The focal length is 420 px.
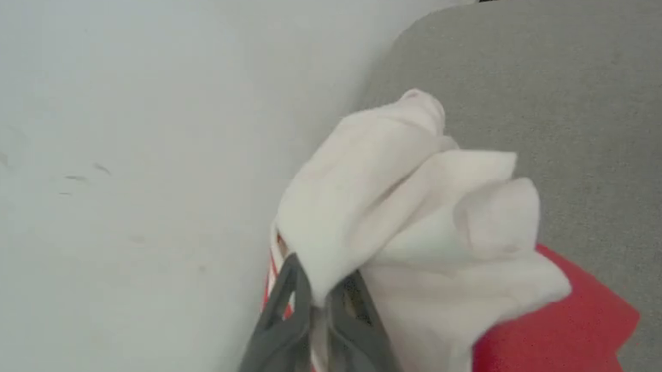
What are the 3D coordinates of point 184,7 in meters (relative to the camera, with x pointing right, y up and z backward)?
(-0.128, 0.155, -0.370)

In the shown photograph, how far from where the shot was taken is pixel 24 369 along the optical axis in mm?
297

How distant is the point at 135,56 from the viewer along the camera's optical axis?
0.339 metres

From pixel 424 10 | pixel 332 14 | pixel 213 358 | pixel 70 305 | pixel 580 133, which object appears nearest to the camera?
pixel 70 305

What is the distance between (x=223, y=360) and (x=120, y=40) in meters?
0.348

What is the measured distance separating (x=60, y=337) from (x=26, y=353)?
2.4 centimetres

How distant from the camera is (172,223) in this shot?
39.3 centimetres

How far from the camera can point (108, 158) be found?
333 mm

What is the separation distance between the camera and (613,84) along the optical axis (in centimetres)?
40.2

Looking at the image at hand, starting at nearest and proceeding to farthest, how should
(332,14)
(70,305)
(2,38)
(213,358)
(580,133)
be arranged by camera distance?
(2,38)
(70,305)
(580,133)
(213,358)
(332,14)

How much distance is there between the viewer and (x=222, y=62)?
0.415 meters

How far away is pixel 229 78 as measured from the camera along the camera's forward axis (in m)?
0.425

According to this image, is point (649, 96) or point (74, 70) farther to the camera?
point (649, 96)

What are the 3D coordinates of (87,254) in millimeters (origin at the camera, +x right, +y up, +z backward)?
(-191, -54, -327)

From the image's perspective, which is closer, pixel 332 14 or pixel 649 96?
pixel 649 96

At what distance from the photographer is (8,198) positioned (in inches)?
10.89

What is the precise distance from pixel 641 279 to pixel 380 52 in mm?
497

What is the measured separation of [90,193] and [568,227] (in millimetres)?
377

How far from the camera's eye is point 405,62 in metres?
0.579

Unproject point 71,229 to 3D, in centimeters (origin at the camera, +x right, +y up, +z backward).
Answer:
(-19.6, -3.4, -31.5)

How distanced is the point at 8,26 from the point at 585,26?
1.740ft

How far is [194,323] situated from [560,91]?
0.442m
